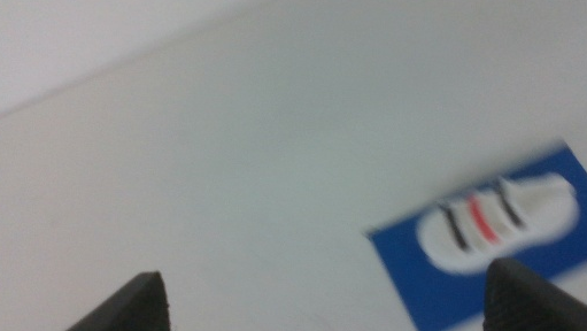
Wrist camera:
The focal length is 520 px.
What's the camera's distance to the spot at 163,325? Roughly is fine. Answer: 12 centimetres.
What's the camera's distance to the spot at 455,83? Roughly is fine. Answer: 52 centimetres.
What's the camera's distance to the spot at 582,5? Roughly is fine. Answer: 53 centimetres.
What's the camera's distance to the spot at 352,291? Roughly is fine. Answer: 43 centimetres.
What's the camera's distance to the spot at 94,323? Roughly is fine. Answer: 9 centimetres.
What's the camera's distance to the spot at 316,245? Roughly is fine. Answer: 46 centimetres.
